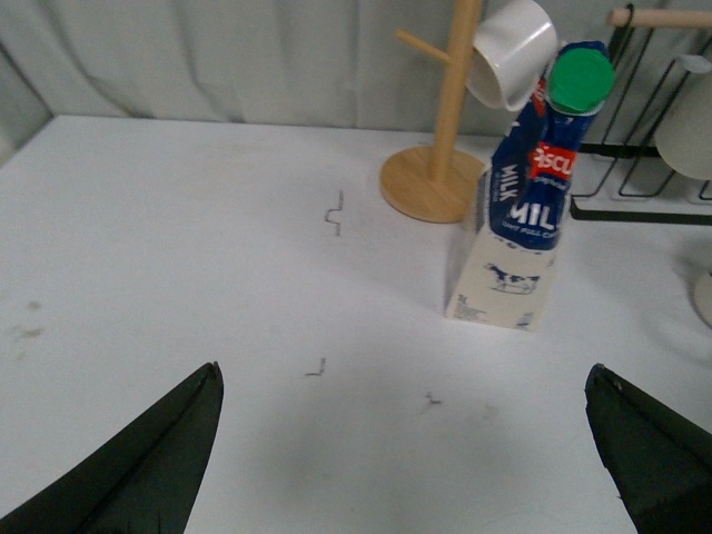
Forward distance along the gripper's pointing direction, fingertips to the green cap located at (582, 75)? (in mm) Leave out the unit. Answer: 160
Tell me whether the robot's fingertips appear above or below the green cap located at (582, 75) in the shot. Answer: below
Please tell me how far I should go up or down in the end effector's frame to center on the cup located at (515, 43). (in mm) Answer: 52 up
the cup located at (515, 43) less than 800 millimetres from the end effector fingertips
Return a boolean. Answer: true
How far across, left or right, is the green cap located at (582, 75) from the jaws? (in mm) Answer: 103 to the right
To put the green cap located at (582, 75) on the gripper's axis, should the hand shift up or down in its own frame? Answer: up
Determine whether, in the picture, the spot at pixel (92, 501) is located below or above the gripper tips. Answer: below
